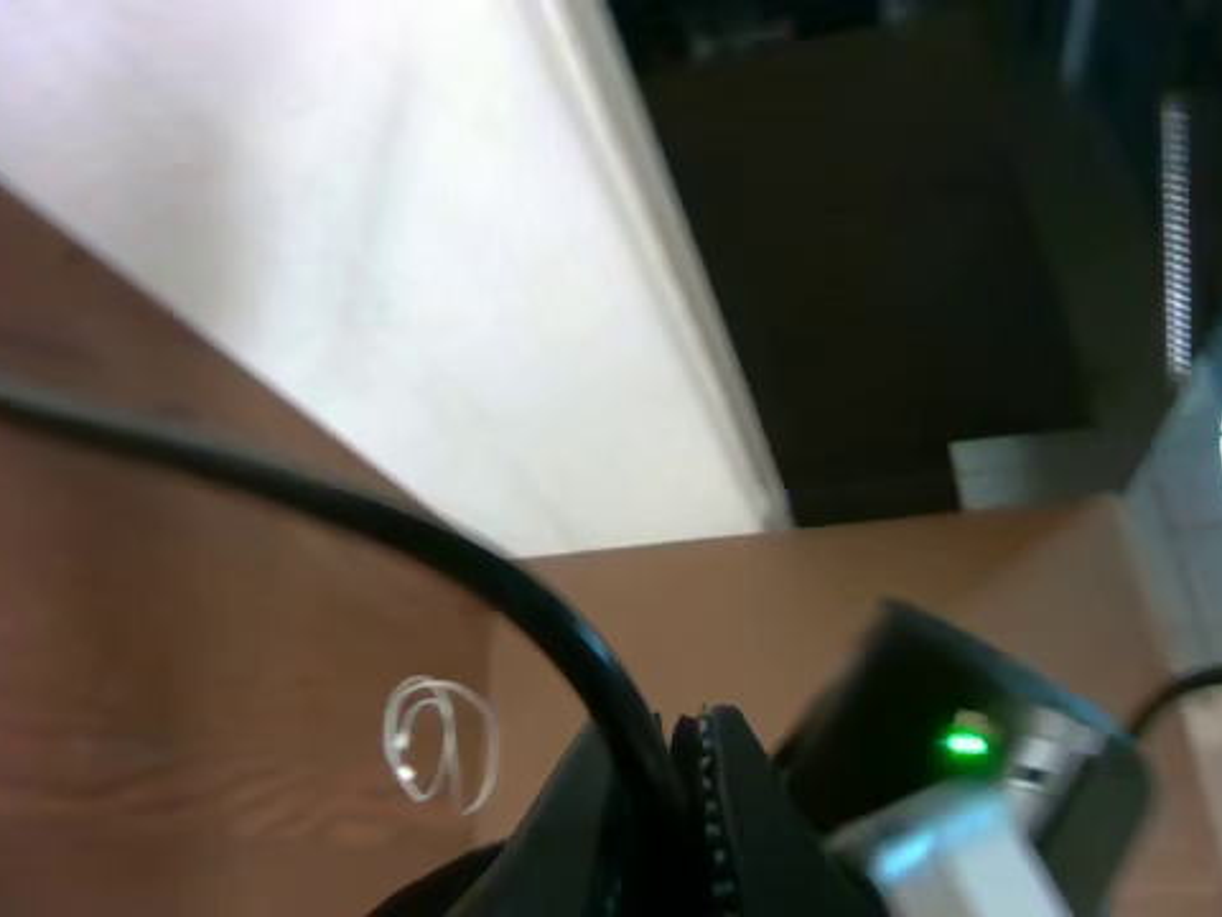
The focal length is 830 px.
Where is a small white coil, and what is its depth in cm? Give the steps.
Position in the image: (439, 689)
Edge pixels: (429, 799), (452, 684)
Size in pixels = √((452 - 429)² + (799 - 684)²) = 117 px
Real size ≈ 12.4 cm
Distance from the camera = focal length · real size / size in pixels = 830 · 12.4 / 117 = 88.0 cm
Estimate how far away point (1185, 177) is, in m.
0.698
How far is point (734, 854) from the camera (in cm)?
6.2
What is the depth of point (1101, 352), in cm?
85.4
